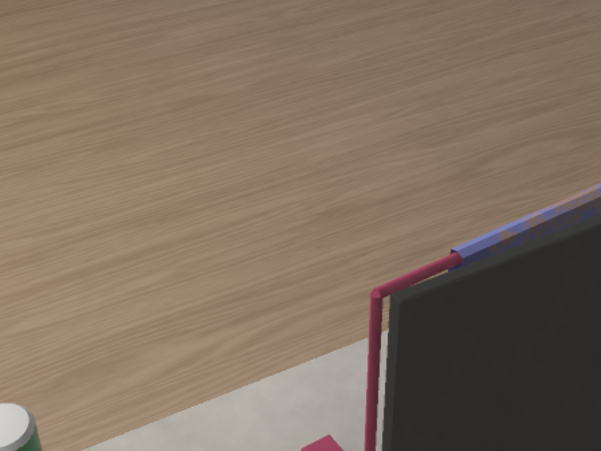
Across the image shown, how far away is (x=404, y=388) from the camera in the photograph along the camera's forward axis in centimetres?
48.1

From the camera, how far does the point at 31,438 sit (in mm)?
739

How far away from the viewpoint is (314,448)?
2.877 feet

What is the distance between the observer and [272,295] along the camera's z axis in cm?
251.2

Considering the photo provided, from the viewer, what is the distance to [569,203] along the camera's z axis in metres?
0.77

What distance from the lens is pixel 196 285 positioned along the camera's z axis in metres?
2.55
